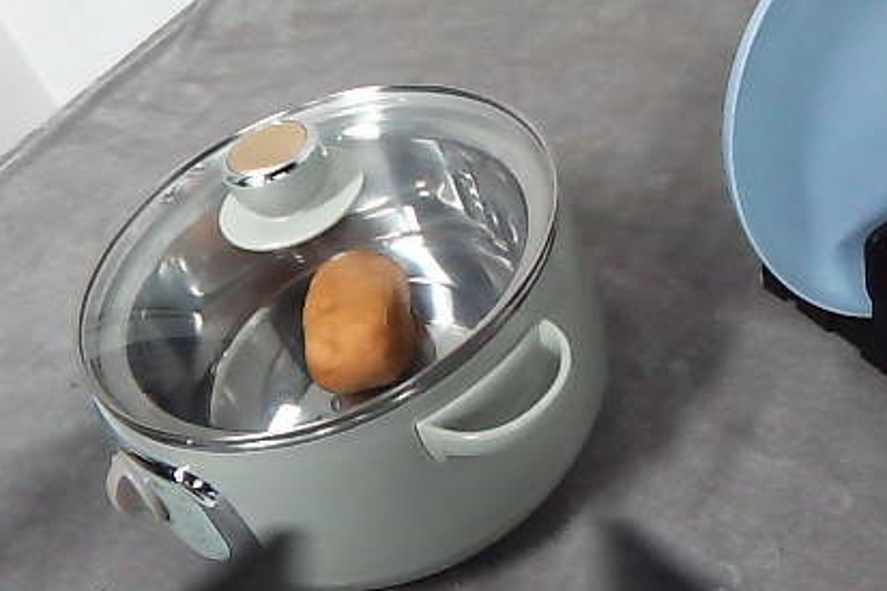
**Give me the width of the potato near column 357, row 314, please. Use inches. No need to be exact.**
roughly 2 inches

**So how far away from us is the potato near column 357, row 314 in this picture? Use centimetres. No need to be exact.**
Approximately 48 centimetres.

